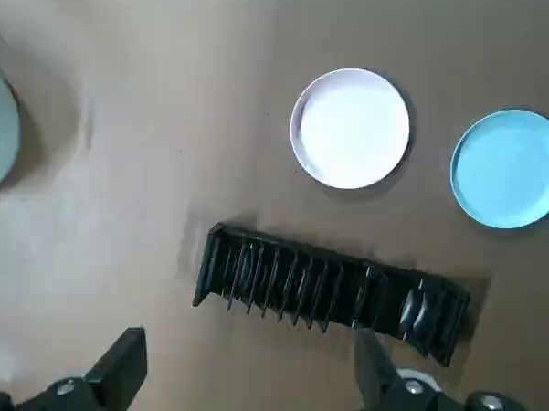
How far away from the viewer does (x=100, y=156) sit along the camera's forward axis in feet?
1.937

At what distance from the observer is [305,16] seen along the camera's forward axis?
21.79 inches

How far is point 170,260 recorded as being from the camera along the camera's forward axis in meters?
0.606

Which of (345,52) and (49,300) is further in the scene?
(49,300)

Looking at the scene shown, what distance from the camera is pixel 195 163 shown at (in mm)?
587

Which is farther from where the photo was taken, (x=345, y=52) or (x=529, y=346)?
(x=529, y=346)

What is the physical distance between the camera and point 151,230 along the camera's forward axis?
23.68 inches

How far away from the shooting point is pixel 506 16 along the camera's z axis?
544 millimetres

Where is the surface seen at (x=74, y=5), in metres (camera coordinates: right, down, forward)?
(-0.321, -0.321, 0.564)

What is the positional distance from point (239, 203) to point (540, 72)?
51.4 cm

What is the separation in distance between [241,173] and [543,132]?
0.481 m

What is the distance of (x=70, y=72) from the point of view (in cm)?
57.6

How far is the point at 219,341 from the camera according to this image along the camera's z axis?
620 millimetres

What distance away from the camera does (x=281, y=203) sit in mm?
588

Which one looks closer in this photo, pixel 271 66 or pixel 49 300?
pixel 271 66

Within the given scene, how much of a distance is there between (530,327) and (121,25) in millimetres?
840

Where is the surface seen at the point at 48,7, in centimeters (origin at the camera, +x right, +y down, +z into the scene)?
(-36.3, -31.9, 56.5)

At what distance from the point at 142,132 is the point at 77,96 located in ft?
0.408

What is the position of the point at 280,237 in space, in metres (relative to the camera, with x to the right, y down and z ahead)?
(0.011, 0.054, 0.592)

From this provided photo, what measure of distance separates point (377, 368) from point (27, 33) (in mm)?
715

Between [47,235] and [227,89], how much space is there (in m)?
0.401
